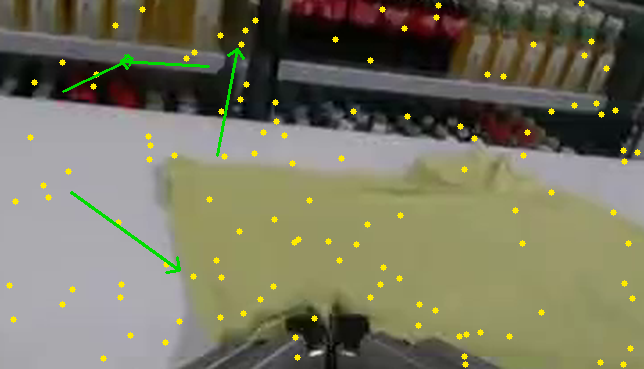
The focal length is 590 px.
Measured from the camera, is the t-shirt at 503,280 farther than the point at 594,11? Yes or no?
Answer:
No.
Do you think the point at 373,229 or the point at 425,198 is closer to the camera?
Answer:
The point at 373,229.
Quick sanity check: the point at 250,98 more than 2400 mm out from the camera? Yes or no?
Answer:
No.
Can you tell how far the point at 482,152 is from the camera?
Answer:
781 mm.
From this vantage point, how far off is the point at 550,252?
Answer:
582 mm.
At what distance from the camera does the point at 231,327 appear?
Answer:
378 mm.
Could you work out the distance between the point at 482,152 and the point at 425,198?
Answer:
198 mm.
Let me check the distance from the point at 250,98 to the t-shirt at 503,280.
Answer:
705 mm.
